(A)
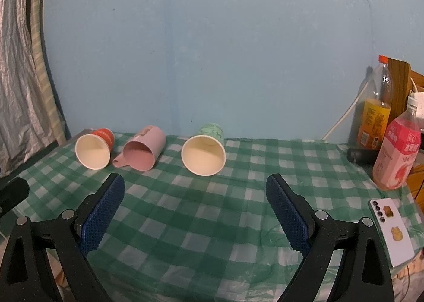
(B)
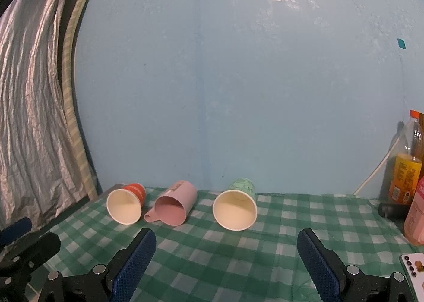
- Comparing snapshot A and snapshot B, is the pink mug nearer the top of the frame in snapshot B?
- no
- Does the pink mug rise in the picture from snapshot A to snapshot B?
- no
